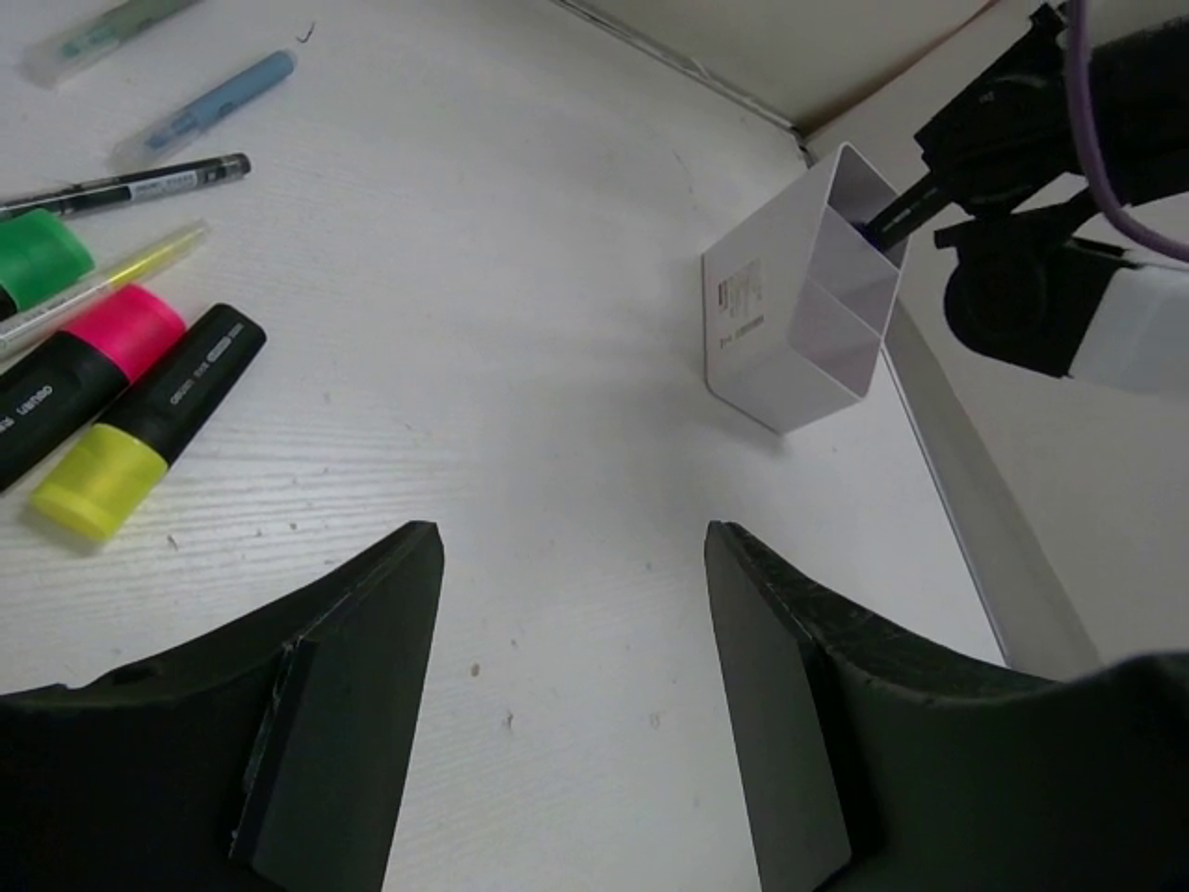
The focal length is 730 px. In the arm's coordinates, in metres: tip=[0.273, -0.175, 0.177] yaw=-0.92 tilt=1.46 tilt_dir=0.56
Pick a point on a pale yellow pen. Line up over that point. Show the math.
Pale yellow pen: pixel (155, 259)
Going straight down, the gripper lands at: (286, 689)
Gap right in the image ≈ -0.089 m
Gap up in the image ≈ 0.148 m
Image right, in the arm's axes = (cos(yaw), sin(yaw)) = (cos(-0.92), sin(-0.92)) = (0.606, -0.796)
Image up, in the arm's axes = (-sin(yaw), cos(yaw)) = (0.796, 0.606)
Move = gap right * image right + gap up * image up = -0.089 * (0.606, -0.796) + 0.148 * (0.796, 0.606) = (0.064, 0.161) m
New position = tip + move = (0.273, -0.175) + (0.064, 0.161) = (0.337, -0.014) m
Length of the move = sqrt(0.064^2 + 0.161^2) = 0.173 m
Lined up before moving (within 0.02 m)? 0.173 >= 0.02, so no
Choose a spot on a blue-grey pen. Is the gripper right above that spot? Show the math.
Blue-grey pen: pixel (175, 131)
Going straight down, the gripper lands at: (286, 689)
Gap right in the image ≈ -0.101 m
Gap up in the image ≈ 0.218 m
Image right, in the arm's axes = (cos(yaw), sin(yaw)) = (cos(-0.92), sin(-0.92)) = (0.606, -0.796)
Image up, in the arm's axes = (-sin(yaw), cos(yaw)) = (0.796, 0.606)
Move = gap right * image right + gap up * image up = -0.101 * (0.606, -0.796) + 0.218 * (0.796, 0.606) = (0.112, 0.213) m
New position = tip + move = (0.273, -0.175) + (0.112, 0.213) = (0.385, 0.038) m
Length of the move = sqrt(0.112^2 + 0.213^2) = 0.241 m
Lined up (within 0.02 m)? 0.241 >= 0.02, so no
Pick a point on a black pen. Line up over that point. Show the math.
Black pen: pixel (182, 177)
Going straight down, the gripper lands at: (286, 689)
Gap right in the image ≈ -0.091 m
Gap up in the image ≈ 0.194 m
Image right, in the arm's axes = (cos(yaw), sin(yaw)) = (cos(-0.92), sin(-0.92)) = (0.606, -0.796)
Image up, in the arm's axes = (-sin(yaw), cos(yaw)) = (0.796, 0.606)
Move = gap right * image right + gap up * image up = -0.091 * (0.606, -0.796) + 0.194 * (0.796, 0.606) = (0.099, 0.190) m
New position = tip + move = (0.273, -0.175) + (0.099, 0.190) = (0.372, 0.015) m
Length of the move = sqrt(0.099^2 + 0.190^2) = 0.214 m
Lined up before moving (within 0.02 m)? 0.214 >= 0.02, so no
